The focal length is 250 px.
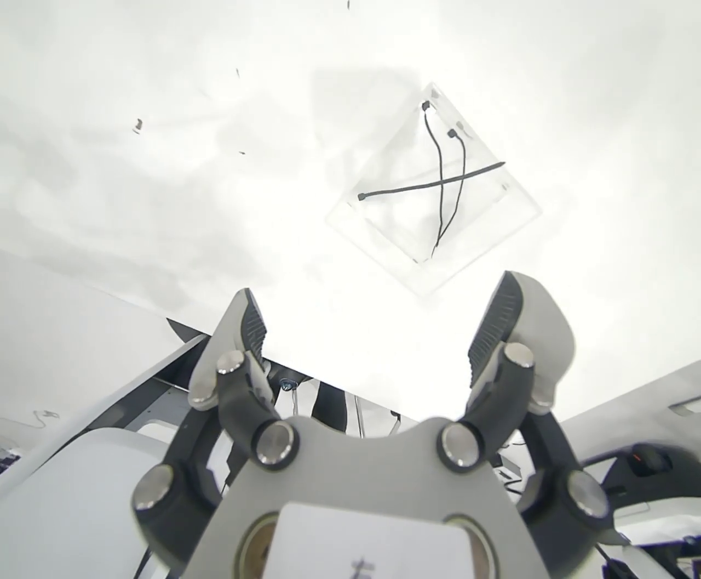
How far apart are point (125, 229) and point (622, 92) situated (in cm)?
38.3

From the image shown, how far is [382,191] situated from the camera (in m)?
0.181

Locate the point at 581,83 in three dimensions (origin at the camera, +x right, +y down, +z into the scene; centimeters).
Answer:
(11.6, -10.3, 13.4)

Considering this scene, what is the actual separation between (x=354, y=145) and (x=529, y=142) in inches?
4.39

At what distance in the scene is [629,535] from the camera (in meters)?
1.333

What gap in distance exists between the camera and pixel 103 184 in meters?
0.205

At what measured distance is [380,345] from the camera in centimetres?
27.6

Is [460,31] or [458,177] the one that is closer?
[460,31]

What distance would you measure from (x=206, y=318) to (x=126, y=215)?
0.414ft

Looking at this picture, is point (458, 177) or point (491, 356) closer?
point (491, 356)

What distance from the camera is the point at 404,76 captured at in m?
0.142

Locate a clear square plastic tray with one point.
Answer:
(494, 217)

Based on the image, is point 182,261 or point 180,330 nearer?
point 182,261

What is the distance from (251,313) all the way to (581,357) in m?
0.308

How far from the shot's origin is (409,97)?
0.147 meters

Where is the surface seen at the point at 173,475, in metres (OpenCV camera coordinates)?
(-0.051, 0.052, 0.063)

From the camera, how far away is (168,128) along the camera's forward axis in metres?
0.175

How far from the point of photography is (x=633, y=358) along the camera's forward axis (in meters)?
0.238
